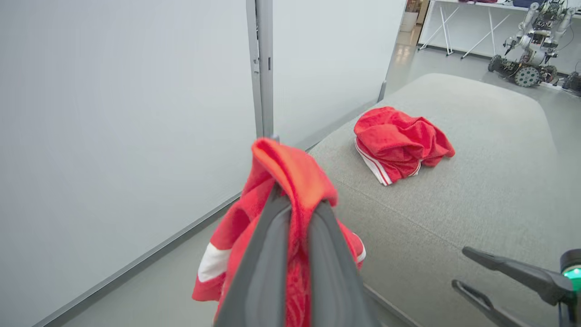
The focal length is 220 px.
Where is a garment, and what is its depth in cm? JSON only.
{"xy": [400, 142], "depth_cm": 40.5}
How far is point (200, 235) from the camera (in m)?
0.707
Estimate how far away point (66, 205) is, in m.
0.403
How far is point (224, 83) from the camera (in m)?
0.563
